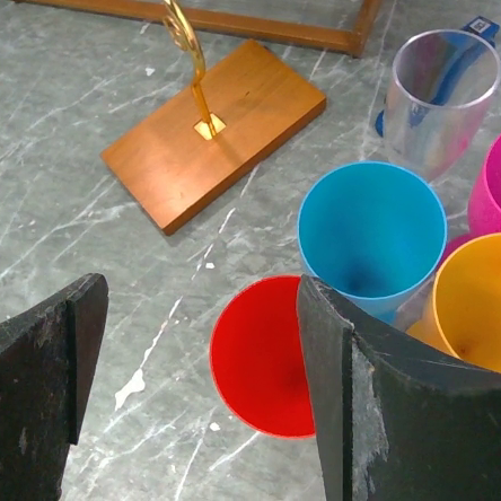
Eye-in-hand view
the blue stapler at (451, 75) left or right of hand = right
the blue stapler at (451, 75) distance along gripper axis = 16.9 cm
